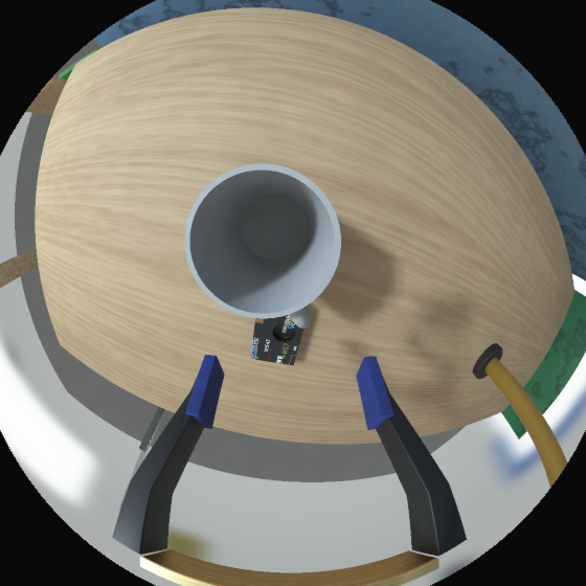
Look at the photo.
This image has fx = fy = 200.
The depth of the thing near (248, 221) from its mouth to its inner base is 10 cm.
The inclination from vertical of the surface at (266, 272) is 3°.
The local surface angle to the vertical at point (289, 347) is 89°.
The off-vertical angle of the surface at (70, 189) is 90°.
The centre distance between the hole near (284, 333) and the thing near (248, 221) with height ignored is 11 cm.
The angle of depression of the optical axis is 67°.
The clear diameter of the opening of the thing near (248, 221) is 7 cm.
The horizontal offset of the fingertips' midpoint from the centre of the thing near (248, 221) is 6 cm.
